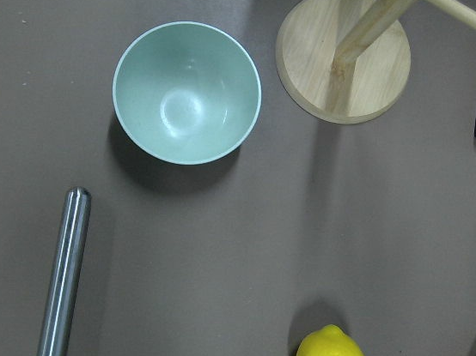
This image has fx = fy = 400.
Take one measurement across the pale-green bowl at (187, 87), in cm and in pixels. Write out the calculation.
True size ≈ 13.3 cm
Opposite edges: (112, 93), (260, 93)
Size in the image = 260 - 112 = 148 px
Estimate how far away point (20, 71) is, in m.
0.403
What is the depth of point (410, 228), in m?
0.416
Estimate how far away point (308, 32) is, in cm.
42.3
